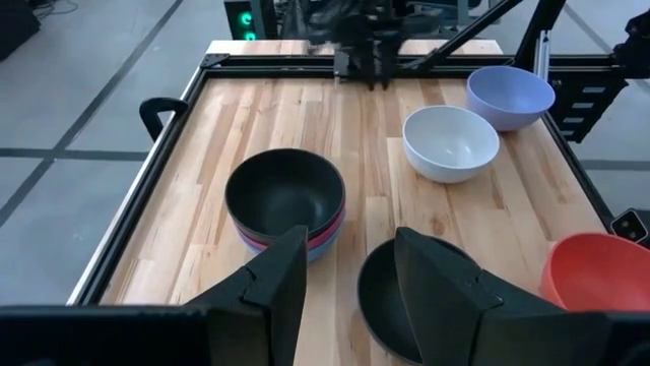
> Compute the depth of the point at (113, 255) in camera coordinates. Answer in a sentence.
The point at (113, 255) sits about 47.4 cm away.
> Is the point at (104, 271) located more distant from the camera compared to the point at (632, 325)?
yep
> How far away from the viewer does the point at (82, 288) sit? Answer in a sentence.
The depth is 43.7 cm.
> Okay, the point at (139, 298) versus the point at (92, 173): which one's closer to the camera? Answer in a sentence.
The point at (139, 298) is closer.
> Give me the depth of the point at (353, 293). Tell me briefly.
44.3 cm from the camera.
